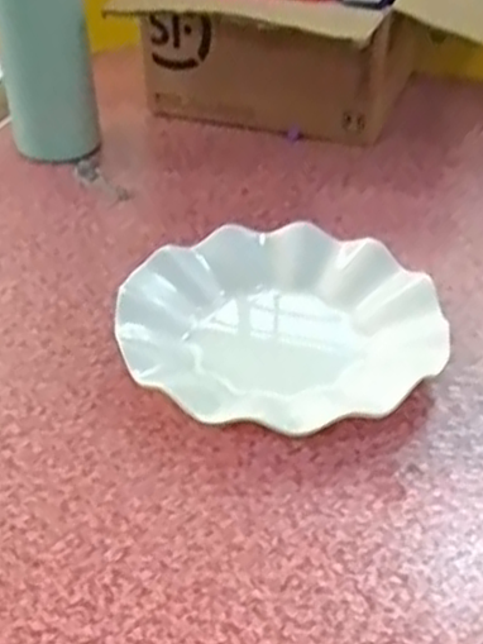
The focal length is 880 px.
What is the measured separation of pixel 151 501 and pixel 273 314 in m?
0.16

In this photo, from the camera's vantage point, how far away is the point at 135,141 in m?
0.73

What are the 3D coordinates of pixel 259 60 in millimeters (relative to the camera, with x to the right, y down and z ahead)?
(14, -197, 709)

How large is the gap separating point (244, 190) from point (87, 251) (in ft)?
0.42

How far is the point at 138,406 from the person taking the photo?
479mm

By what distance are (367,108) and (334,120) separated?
0.091 ft

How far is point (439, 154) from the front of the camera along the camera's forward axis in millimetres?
700

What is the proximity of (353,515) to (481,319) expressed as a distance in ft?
0.59

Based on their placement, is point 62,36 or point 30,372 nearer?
point 30,372

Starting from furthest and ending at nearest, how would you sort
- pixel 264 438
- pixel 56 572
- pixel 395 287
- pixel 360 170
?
1. pixel 360 170
2. pixel 395 287
3. pixel 264 438
4. pixel 56 572

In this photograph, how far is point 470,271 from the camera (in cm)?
58.3

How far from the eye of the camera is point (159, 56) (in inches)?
28.11

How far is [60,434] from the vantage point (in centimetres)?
46.4

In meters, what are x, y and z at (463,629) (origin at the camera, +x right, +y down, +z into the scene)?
(0.097, 0.133, 0.367)

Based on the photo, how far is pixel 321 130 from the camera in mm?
718

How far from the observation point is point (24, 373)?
0.50m

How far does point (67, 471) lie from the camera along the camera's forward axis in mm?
442

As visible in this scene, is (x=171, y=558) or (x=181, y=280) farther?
(x=181, y=280)

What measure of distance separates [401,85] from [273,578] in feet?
1.72

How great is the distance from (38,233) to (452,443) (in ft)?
1.06

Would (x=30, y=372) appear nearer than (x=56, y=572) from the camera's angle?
No

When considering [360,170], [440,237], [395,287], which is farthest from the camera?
[360,170]

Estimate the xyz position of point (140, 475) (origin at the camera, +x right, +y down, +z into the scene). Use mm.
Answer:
(-51, 78, 439)
